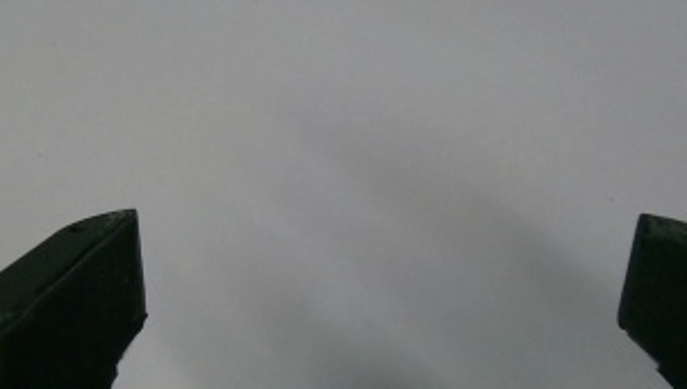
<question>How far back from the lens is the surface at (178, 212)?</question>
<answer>0.186 m.</answer>
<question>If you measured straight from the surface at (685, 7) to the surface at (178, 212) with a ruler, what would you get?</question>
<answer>0.241 m.</answer>
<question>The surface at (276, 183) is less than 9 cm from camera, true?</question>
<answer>Nope.</answer>
